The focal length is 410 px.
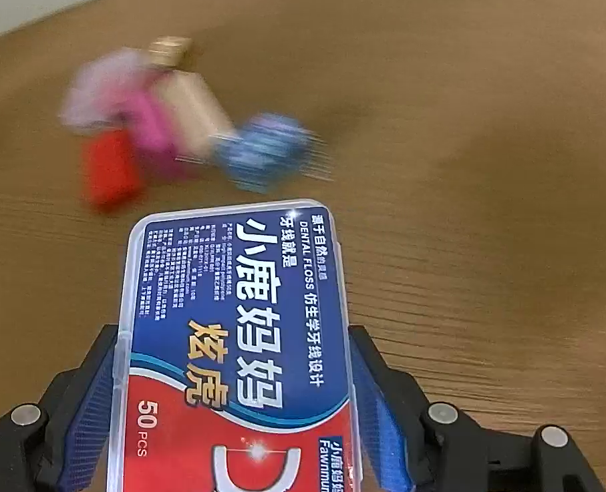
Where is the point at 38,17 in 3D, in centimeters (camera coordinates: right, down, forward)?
(-42.0, -37.8, 49.5)

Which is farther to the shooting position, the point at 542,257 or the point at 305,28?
the point at 305,28

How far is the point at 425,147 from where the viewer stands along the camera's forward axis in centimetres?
20.0

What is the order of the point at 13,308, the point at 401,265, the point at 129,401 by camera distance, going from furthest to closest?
the point at 13,308
the point at 401,265
the point at 129,401

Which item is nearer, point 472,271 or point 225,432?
point 225,432

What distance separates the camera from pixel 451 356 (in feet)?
0.504

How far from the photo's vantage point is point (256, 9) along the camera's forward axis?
0.968ft

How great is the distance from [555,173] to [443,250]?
76 mm

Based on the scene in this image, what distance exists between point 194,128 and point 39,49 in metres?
0.355

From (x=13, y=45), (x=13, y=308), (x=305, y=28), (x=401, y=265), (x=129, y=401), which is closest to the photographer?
(x=129, y=401)

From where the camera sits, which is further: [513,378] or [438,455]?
[513,378]

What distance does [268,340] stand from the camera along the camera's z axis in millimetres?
101

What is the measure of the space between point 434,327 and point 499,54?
0.176 meters

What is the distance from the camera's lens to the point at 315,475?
0.274ft

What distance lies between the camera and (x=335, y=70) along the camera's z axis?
0.787ft

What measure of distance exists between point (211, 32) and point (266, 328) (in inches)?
10.97

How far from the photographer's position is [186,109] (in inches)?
8.95

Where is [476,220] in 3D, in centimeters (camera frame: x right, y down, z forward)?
(8.0, -1.1, 17.7)

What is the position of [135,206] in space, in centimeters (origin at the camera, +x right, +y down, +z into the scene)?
(-9.7, -2.3, 22.4)

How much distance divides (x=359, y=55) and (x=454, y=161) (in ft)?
0.332

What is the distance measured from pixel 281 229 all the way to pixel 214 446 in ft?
0.201

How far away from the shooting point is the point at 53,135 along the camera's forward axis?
0.284 m

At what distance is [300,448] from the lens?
0.087m
